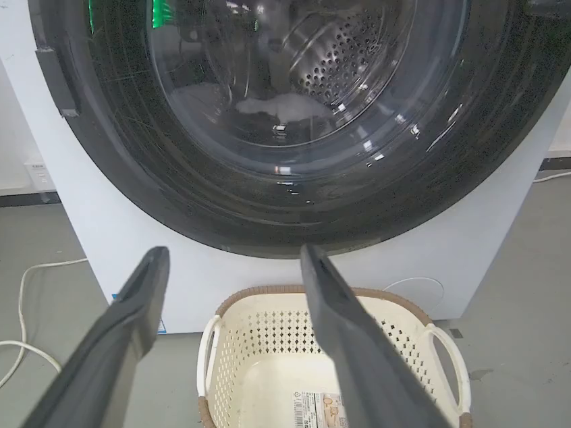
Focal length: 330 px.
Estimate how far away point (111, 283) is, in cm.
52.0
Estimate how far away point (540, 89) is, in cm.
29.9
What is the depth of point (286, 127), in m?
0.40
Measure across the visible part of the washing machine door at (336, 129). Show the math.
Actual size: about 46.7 cm
Endpoints: (71, 129), (531, 129)
Size in pixels = 531 - 71 = 460 px
